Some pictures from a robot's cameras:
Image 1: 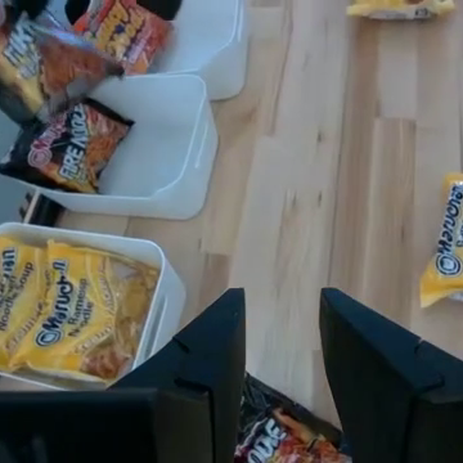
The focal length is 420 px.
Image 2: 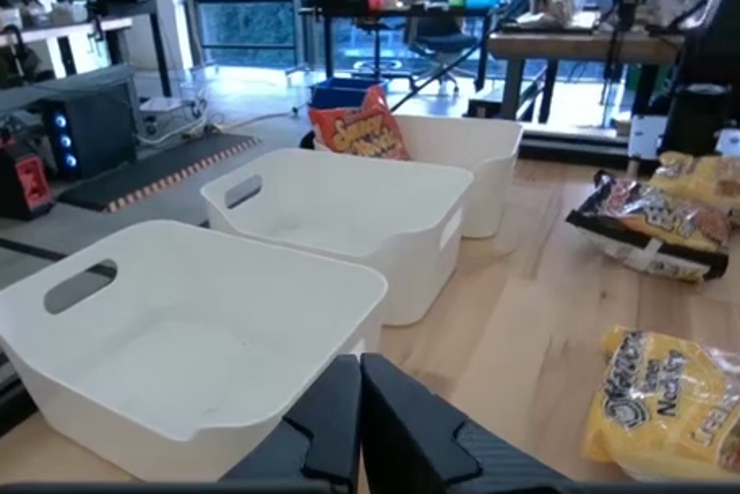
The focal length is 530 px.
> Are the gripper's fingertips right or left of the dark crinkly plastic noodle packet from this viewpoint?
Left.
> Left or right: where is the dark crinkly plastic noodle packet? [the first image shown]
Left.
